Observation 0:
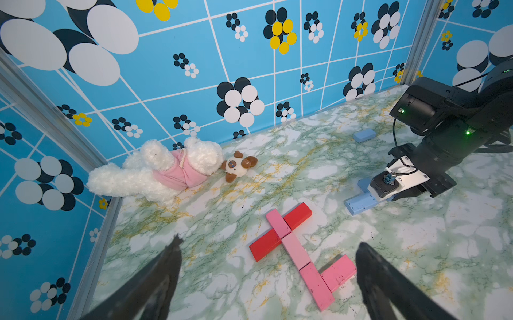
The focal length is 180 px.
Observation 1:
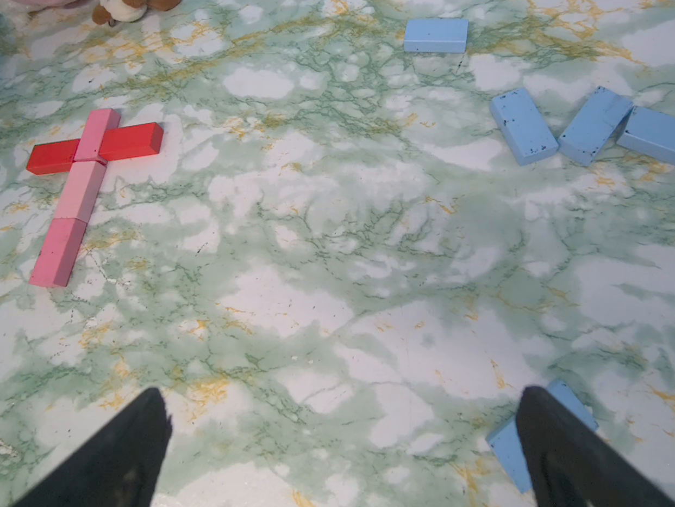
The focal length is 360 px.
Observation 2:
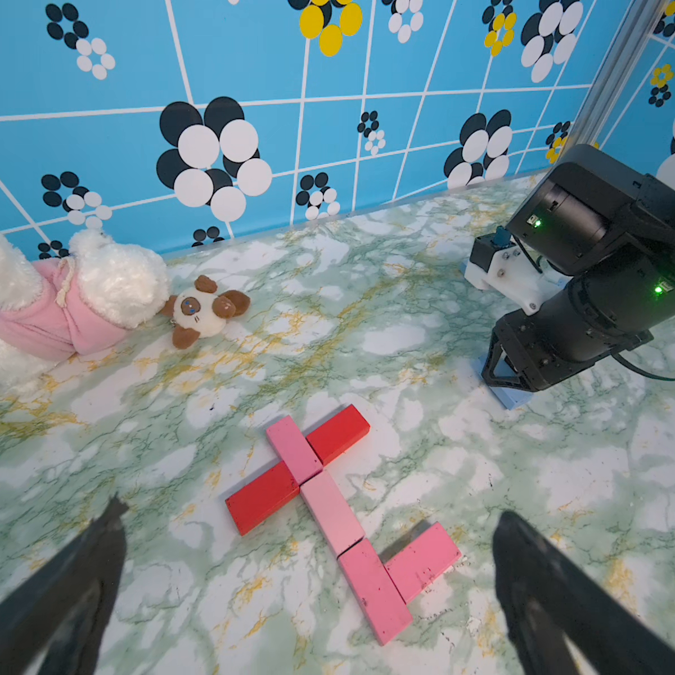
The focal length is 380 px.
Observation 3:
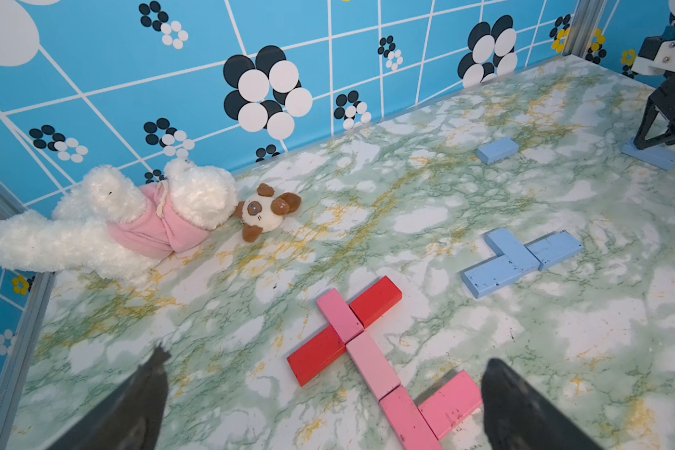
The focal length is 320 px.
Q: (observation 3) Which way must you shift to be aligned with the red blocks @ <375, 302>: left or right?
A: right
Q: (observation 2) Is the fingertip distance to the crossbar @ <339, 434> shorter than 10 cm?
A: nope
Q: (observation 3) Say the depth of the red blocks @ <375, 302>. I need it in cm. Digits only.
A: 39.6
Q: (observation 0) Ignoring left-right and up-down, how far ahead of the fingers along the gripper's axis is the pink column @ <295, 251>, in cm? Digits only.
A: 16.7
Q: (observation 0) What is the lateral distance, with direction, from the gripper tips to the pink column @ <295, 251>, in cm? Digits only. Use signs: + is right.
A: +6.0
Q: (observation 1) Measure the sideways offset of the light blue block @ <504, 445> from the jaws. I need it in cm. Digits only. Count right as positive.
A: +10.5
